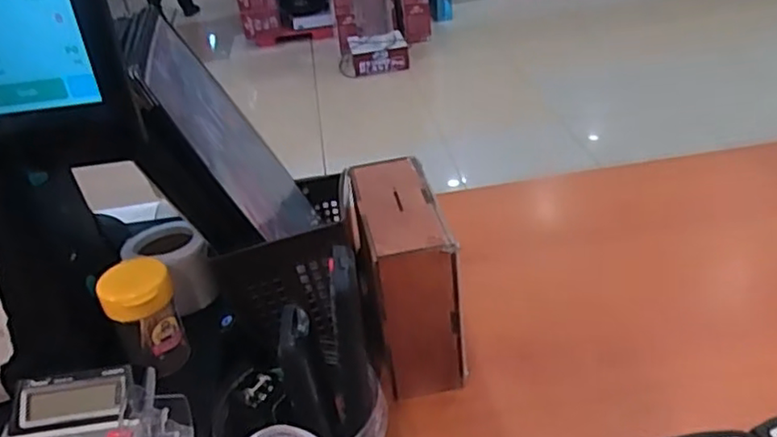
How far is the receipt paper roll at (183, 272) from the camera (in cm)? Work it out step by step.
Edges: (143, 230), (215, 299)
Real span ≈ 8.2 cm
Apparent span = √((215 - 143)² + (299 - 230)²) = 100 px
Focal length ≈ 640 px
Depth = focal length · real span / apparent span = 640 · 8.2 / 100 = 52.5 cm
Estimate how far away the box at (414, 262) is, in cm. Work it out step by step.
Edges: (394, 158), (440, 392)
Real span ≈ 21.0 cm
Apparent span = √((440 - 394)² + (392 - 158)²) = 238 px
Depth = focal length · real span / apparent span = 640 · 21.0 / 238 = 56.5 cm
